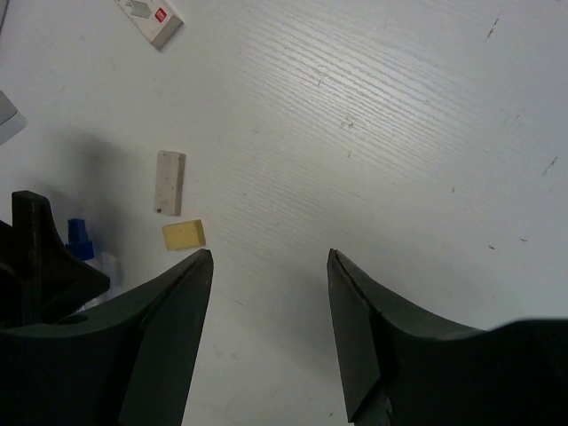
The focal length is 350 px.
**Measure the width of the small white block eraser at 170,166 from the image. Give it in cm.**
Around 2.4 cm, I'd say.

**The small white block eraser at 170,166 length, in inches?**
Roughly 2.1 in at its longest.

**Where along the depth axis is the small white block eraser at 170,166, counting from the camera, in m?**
I'd estimate 0.293 m.

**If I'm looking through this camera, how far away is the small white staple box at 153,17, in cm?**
Close to 27.2 cm.

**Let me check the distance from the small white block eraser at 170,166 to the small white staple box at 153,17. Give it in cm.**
Looks like 11.8 cm.

